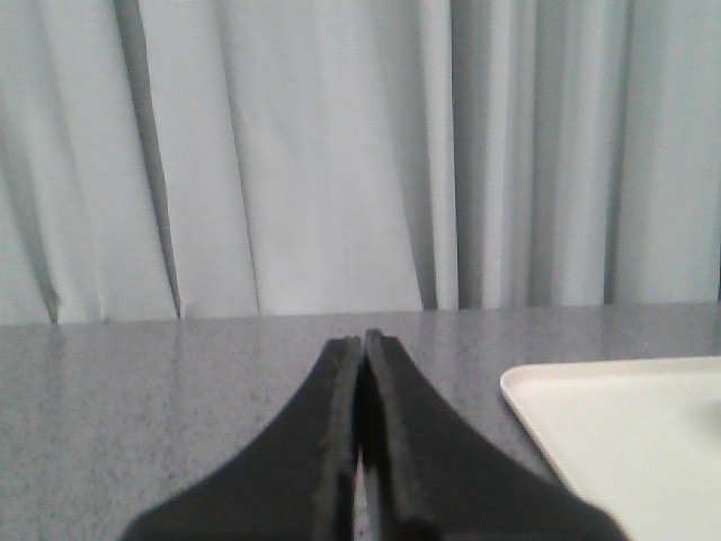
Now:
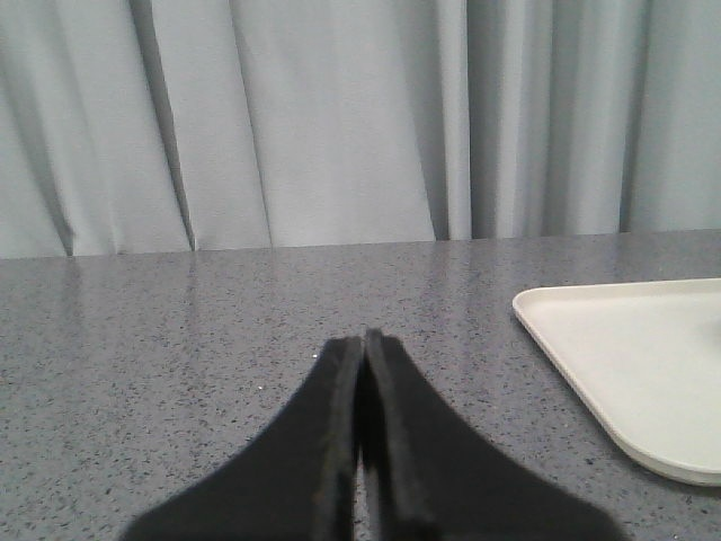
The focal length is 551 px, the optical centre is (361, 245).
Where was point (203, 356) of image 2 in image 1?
[186, 438]
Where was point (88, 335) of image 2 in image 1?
[68, 413]
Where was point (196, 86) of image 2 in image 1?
[190, 158]
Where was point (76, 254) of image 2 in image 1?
[60, 321]
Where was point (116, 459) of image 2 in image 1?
out of view
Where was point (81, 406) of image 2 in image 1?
[58, 495]
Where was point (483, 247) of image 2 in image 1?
[471, 318]
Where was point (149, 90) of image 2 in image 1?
[143, 161]
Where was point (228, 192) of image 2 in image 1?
[217, 260]
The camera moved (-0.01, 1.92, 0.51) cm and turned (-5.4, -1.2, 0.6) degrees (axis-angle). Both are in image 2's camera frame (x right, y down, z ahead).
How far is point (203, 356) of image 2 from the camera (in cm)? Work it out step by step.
Match in image 1: (186, 438)
Lens distortion: small
With the camera's turn undone = (186, 438) rotated by (5.4, 1.2, -0.6) degrees = (205, 382)
Disparity in y = 382 - 356 = 26 px
Pixels from centre = 382 - 245 = 137 px
Depth = (focal length · move down - pixels from centre · move ahead) / disparity = (551 · 1.92 - 137 · 0.51) / 26 = (1057.92 - 69.87) / 26 = 988.05 / 26 = 38.0 cm
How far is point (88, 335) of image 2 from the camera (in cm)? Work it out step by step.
Match in image 1: (68, 413)
Lens distortion: small
With the camera's turn undone = (68, 413) rotated by (5.4, 1.2, -0.6) degrees = (91, 359)
Disparity in y = 359 - 335 = 24 px
Pixels from centre = 359 - 245 = 114 px
Depth = (focal length · move down - pixels from centre · move ahead) / disparity = (551 · 1.92 - 114 · 0.51) / 24 = (1057.92 - 58.14) / 24 = 999.78 / 24 = 41.7 cm
